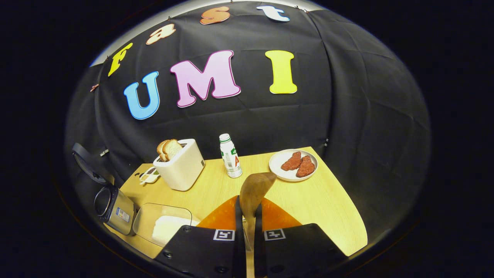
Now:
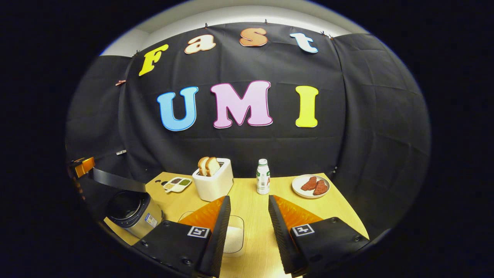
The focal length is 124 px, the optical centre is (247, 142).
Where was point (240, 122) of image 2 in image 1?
[204, 97]
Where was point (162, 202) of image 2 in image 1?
[139, 195]
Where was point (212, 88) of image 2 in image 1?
[171, 69]
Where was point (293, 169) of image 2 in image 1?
[275, 144]
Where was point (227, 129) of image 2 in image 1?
[191, 107]
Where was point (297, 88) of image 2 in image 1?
[267, 53]
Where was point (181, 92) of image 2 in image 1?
[143, 80]
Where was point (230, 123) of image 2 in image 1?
[194, 100]
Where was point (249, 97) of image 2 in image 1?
[210, 69]
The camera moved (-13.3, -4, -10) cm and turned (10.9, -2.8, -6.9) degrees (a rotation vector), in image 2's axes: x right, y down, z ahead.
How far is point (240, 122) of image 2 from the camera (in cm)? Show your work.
Same point in image 1: (204, 97)
Lens distortion: too large to triangulate
Depth by eye: about 75.9 cm
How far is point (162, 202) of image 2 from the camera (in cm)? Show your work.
Same point in image 1: (139, 195)
Lens distortion: too large to triangulate
Depth by eye: about 45.0 cm
